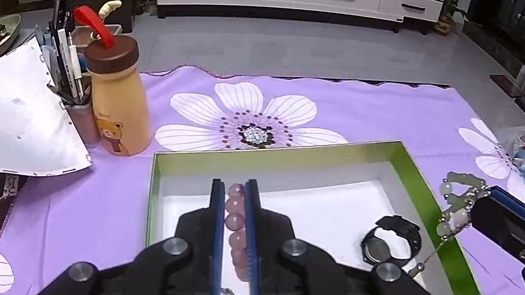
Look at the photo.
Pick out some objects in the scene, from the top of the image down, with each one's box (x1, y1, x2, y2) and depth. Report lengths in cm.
- brown bottle: [84, 35, 152, 156]; 32.9 cm
- pen holder: [65, 102, 100, 145]; 34.3 cm
- black wristwatch: [360, 215, 422, 267]; 27.4 cm

